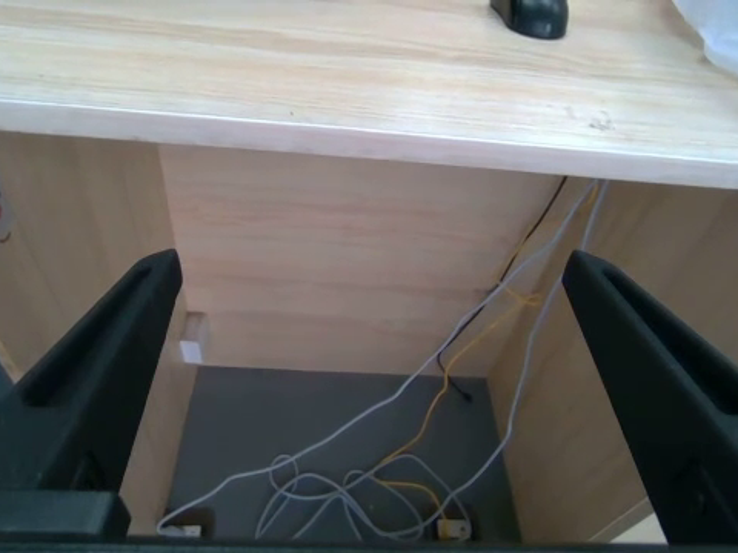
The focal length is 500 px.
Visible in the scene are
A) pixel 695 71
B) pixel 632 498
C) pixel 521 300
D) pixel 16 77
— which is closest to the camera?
pixel 16 77

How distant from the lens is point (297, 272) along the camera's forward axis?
0.968 m

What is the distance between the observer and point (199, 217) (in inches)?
33.67

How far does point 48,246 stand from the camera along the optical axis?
45.8cm

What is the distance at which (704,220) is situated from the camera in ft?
2.099

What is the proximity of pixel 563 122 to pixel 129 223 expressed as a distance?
0.553 meters

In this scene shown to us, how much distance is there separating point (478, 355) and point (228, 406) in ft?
1.919

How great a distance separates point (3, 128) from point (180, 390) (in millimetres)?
846

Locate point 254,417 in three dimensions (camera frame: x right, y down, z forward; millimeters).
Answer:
(-258, 314, 1099)

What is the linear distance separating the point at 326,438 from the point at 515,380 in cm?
43.1

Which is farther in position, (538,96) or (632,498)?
(632,498)

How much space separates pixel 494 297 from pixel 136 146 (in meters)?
0.719

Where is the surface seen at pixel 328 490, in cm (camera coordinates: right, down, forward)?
(-8.7, 44.4, 102.7)

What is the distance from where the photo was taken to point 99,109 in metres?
0.274

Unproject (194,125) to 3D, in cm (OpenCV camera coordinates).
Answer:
(-10.1, -8.6, 28.3)

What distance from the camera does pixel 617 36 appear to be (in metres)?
0.426

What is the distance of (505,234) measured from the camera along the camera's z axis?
3.061 feet

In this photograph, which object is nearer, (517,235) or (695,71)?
(695,71)

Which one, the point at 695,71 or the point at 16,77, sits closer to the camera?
the point at 16,77

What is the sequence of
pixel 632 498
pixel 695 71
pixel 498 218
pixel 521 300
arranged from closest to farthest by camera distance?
1. pixel 695 71
2. pixel 632 498
3. pixel 498 218
4. pixel 521 300

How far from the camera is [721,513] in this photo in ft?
0.267

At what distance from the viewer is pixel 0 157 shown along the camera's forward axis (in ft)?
1.260

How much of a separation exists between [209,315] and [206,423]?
0.789ft
